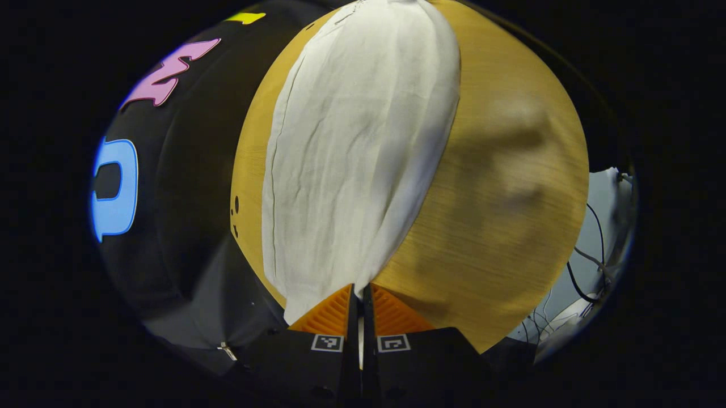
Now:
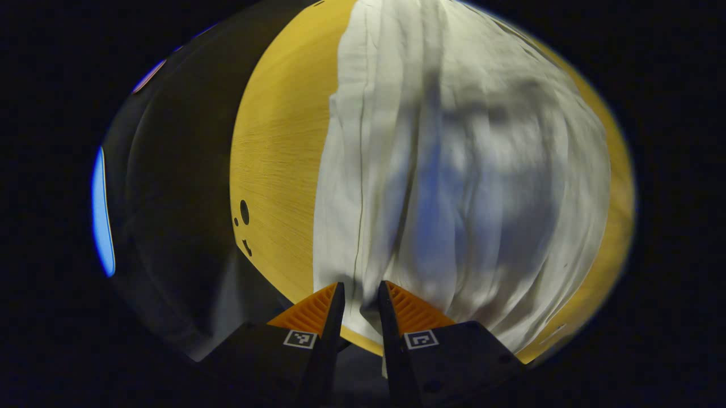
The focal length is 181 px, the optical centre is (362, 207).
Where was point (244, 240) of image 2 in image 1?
[234, 225]
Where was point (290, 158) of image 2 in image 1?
[258, 167]
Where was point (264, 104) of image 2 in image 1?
[254, 130]
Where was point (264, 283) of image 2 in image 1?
[246, 263]
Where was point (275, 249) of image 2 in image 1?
[248, 225]
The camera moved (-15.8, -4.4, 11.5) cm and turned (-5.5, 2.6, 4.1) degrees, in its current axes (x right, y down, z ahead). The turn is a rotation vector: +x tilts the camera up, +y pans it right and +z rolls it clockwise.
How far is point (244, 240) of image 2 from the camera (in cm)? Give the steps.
In image 1: (234, 225)
Lens distortion: too large to triangulate
Estimated depth ≈ 37.5 cm
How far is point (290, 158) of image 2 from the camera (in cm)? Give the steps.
In image 1: (258, 167)
Lens distortion: too large to triangulate
Estimated depth ≈ 20.4 cm
